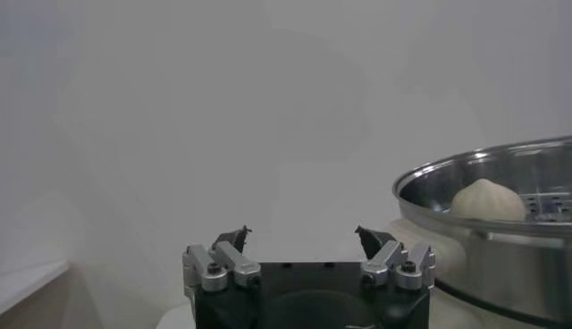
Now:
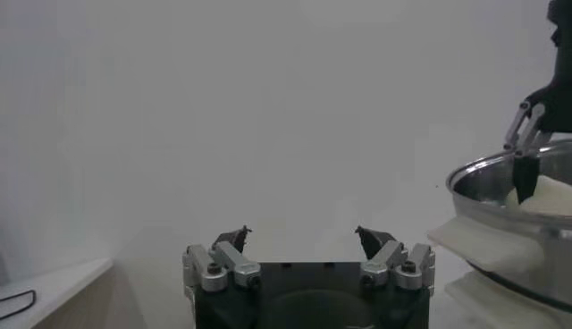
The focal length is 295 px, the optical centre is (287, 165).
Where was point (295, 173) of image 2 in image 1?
[259, 175]
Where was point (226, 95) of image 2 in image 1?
[190, 95]
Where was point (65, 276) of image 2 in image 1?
[14, 281]
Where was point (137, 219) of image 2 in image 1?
[96, 220]
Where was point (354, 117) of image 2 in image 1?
[318, 120]
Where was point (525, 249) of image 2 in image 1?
[449, 251]
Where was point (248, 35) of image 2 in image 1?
[213, 35]
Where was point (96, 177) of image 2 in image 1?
[52, 176]
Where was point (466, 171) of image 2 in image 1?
[414, 175]
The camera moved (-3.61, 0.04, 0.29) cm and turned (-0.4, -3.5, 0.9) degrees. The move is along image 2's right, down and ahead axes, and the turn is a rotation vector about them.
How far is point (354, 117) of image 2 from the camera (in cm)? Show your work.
Match in image 1: (318, 120)
Lens distortion: small
With the camera's turn undone = (318, 120) rotated by (0.4, 3.5, -0.9) degrees = (336, 117)
Shift in x = 336 − 354 = -18 px
Pixels from centre = 336 − 287 = 49 px
Depth = (focal length × move right − pixels from centre × move ahead) / shift = (295 × (-3.61) − 49 × 0.29) / (-18) = (-1064.95 − 14.21) / (-18) = -1079.16 / (-18) = 60.0 cm
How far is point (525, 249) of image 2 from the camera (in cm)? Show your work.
Match in image 1: (449, 251)
Lens distortion: small
With the camera's turn undone = (449, 251) rotated by (0.4, 3.5, -0.9) degrees = (474, 249)
Shift in x = 474 − 525 = -51 px
Pixels from centre = 474 − 287 = 187 px
Depth = (focal length × move right − pixels from centre × move ahead) / shift = (295 × (-3.61) − 187 × 0.29) / (-51) = (-1064.95 − 54.23) / (-51) = -1119.18 / (-51) = 21.9 cm
